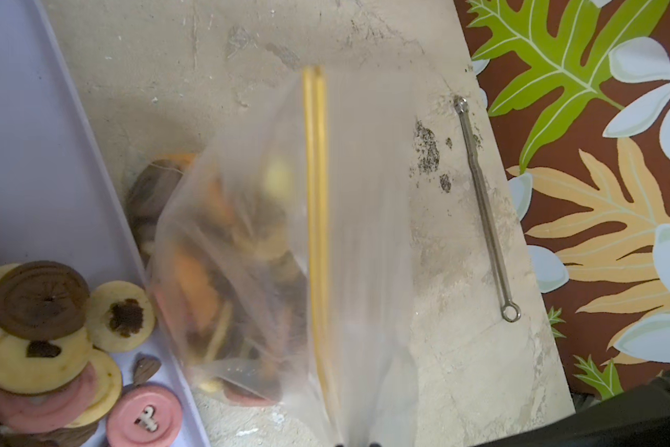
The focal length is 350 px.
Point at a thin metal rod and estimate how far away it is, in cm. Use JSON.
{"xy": [510, 311], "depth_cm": 40.3}
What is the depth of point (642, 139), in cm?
40.1
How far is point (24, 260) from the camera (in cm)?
15.1
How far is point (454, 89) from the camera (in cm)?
41.0
